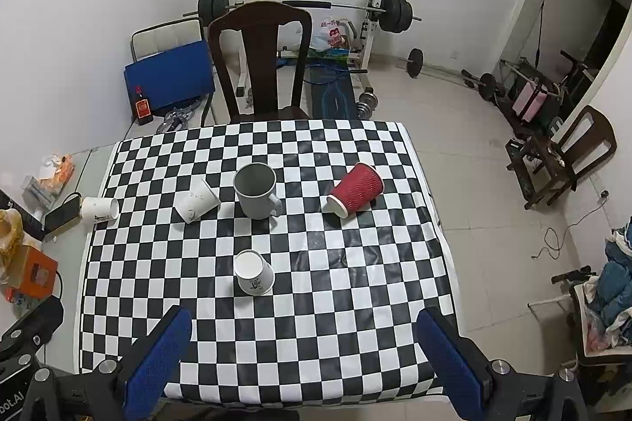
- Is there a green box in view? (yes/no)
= no
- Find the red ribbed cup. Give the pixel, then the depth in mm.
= (355, 190), 525 millimeters
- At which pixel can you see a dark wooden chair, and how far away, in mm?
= (261, 58), 926 millimeters
